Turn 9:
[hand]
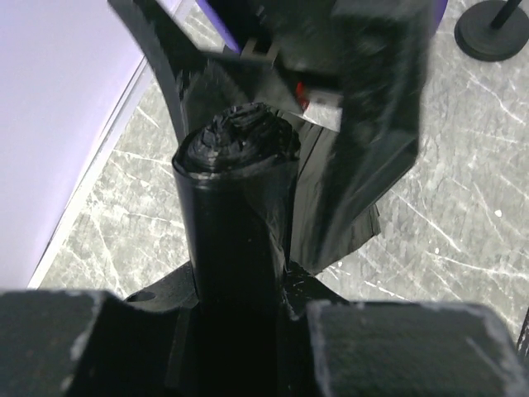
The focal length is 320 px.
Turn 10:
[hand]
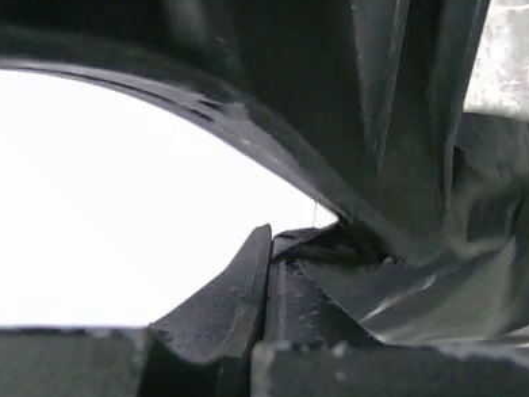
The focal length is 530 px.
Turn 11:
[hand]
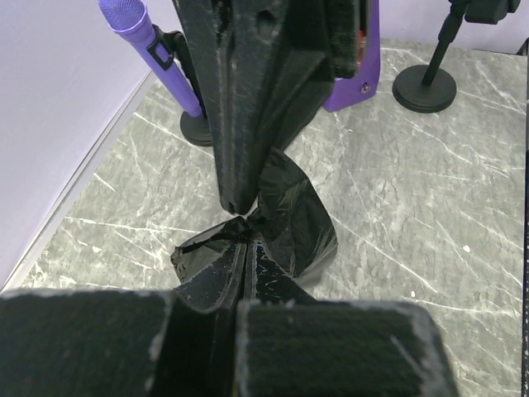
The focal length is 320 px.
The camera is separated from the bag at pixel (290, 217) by 17 cm.
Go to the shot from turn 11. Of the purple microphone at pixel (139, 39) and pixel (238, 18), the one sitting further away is the purple microphone at pixel (139, 39).
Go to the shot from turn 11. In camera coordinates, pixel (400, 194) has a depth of 51 cm.
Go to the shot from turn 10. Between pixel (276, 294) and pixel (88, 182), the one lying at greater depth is pixel (88, 182).
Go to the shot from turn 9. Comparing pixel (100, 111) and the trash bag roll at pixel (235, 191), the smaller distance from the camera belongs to the trash bag roll at pixel (235, 191).
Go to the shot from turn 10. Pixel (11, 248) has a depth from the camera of 49 cm.
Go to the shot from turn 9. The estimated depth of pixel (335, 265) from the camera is 49 cm.
